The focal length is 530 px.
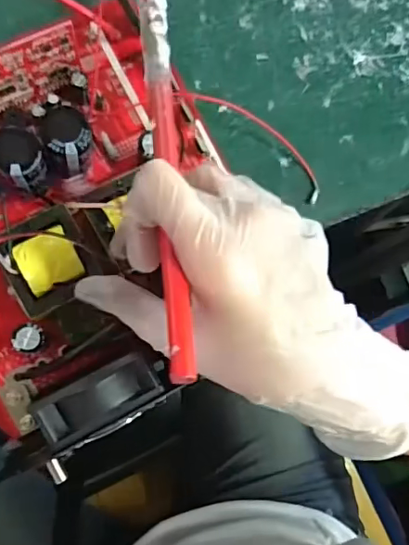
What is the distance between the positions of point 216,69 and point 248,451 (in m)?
0.330

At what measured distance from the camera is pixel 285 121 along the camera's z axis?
13.35 inches

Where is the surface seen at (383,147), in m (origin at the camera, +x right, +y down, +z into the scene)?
(0.114, -0.077, 0.350)

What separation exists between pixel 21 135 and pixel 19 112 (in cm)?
4.7

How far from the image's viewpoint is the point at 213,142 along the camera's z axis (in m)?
0.327

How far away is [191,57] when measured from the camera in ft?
1.100

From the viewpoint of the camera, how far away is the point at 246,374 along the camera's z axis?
213 mm

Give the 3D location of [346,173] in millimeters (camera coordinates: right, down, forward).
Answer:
(89, -59, 342)

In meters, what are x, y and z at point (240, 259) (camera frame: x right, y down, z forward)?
(0.013, -0.003, 0.196)

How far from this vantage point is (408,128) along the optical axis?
1.161 ft

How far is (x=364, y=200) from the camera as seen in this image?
13.51 inches

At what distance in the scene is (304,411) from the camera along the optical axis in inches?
8.63

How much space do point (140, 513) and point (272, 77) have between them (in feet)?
1.404

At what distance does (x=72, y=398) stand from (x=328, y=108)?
0.236 m

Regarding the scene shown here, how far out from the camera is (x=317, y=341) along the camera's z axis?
21.1 centimetres

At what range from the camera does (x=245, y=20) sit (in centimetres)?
34.5
